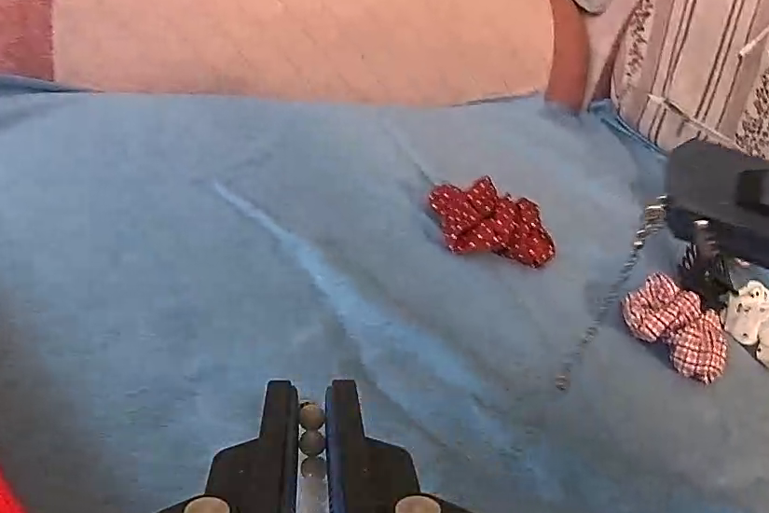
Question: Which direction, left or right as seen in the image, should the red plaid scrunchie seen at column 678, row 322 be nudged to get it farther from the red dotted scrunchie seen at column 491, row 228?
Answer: right

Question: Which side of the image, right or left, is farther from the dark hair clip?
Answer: left

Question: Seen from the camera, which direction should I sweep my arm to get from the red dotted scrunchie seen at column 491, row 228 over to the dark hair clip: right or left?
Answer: right

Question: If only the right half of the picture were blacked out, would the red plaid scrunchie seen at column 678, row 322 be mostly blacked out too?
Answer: yes

